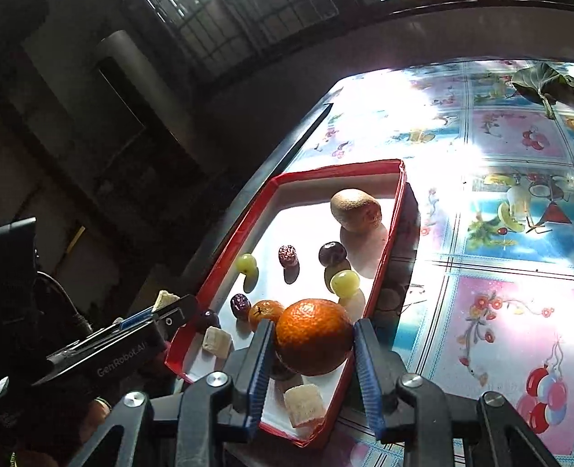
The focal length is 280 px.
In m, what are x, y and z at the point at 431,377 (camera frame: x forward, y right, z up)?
(0.158, 0.100, -0.100)

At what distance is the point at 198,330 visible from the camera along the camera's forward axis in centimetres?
29.5

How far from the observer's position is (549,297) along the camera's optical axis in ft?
0.448

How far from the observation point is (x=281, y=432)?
0.161 meters

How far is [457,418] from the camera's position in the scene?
56 millimetres

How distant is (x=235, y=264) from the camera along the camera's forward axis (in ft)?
1.176

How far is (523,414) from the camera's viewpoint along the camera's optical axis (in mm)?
100

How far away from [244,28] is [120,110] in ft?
3.120

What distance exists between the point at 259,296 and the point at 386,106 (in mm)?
414

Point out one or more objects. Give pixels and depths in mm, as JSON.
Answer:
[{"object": "orange", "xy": [314, 336], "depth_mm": 107}, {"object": "bench", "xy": [520, 303], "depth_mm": 150}]

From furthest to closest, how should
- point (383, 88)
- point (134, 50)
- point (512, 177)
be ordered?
point (134, 50)
point (383, 88)
point (512, 177)

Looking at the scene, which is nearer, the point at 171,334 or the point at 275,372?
the point at 171,334

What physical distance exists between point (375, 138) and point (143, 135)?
1.728 meters

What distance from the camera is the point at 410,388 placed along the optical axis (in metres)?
0.066

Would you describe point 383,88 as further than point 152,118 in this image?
No

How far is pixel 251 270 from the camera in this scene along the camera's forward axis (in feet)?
1.074

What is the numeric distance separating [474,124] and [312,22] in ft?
4.796

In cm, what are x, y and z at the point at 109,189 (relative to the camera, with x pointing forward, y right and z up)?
(155.5, -117.0, 30.7)
